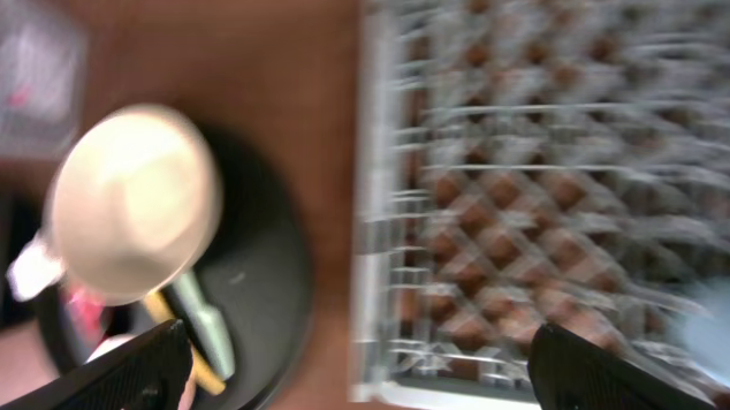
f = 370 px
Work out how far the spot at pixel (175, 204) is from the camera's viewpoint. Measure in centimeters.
42.7 centimeters
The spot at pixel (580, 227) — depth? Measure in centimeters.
32.8 centimeters
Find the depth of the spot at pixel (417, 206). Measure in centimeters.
36.1 centimeters
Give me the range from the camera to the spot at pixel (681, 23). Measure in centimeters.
32.5 centimeters
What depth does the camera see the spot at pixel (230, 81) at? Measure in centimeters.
43.6 centimeters
